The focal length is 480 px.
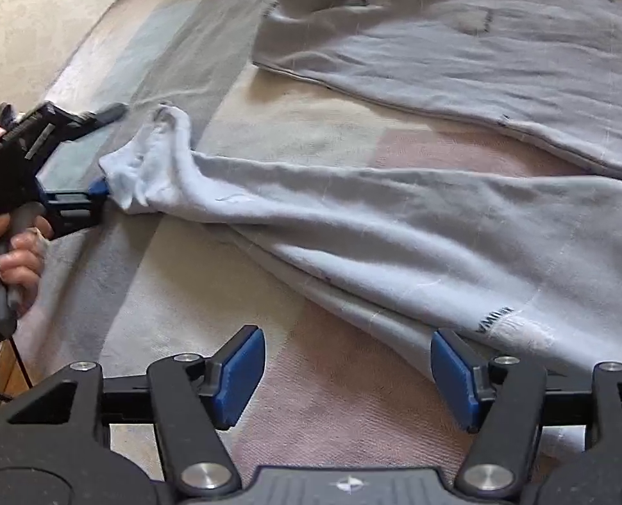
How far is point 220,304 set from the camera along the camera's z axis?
28.4cm

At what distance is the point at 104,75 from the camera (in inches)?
27.89

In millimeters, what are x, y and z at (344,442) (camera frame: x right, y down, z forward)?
(13, 83, 198)

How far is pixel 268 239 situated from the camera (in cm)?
27.0

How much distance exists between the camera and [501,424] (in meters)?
0.070

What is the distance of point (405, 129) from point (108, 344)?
271mm

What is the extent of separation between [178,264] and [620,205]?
10.84 inches

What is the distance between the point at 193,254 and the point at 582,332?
0.811ft

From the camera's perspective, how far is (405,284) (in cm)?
20.9

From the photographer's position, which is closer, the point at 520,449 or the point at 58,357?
the point at 520,449

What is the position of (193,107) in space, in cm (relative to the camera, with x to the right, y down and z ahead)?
(-11.2, -13.5, 42.8)

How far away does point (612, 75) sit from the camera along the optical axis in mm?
197

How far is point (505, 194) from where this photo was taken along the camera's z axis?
0.680ft

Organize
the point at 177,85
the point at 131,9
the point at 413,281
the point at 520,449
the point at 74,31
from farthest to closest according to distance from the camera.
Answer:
the point at 74,31 → the point at 131,9 → the point at 177,85 → the point at 413,281 → the point at 520,449

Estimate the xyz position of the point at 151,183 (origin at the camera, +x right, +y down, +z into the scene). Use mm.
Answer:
(-132, -55, 374)

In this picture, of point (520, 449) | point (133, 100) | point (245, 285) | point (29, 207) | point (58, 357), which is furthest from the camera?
point (133, 100)

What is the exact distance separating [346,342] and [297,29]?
0.254 meters

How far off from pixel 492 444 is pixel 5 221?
0.377m

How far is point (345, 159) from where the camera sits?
281 mm

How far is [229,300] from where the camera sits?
28.2 centimetres

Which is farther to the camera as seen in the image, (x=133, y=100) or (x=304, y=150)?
(x=133, y=100)

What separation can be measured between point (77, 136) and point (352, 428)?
0.315 meters

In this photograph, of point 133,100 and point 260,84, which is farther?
point 133,100
